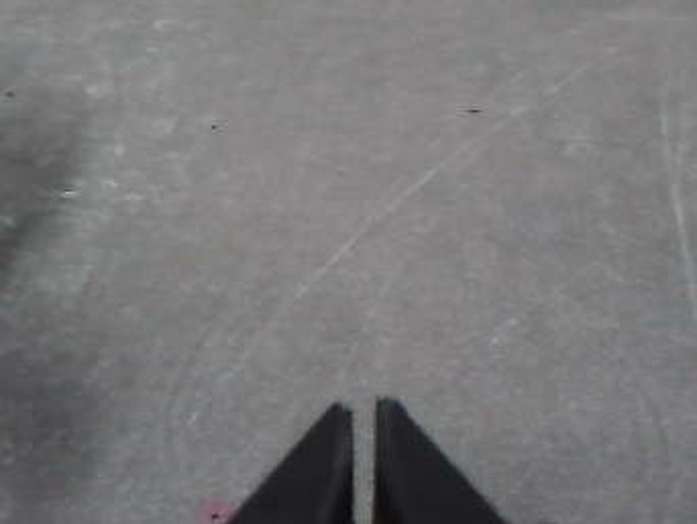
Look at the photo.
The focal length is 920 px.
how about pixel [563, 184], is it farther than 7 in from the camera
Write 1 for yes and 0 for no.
1

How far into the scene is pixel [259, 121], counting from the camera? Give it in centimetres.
42.6 cm.

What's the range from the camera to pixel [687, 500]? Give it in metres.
That's 0.261 m.

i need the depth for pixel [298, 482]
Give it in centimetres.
Estimated at 9.9 cm.

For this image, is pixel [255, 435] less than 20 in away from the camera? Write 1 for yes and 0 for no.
1

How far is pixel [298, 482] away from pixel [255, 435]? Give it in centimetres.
Roughly 17.9 cm in a straight line.

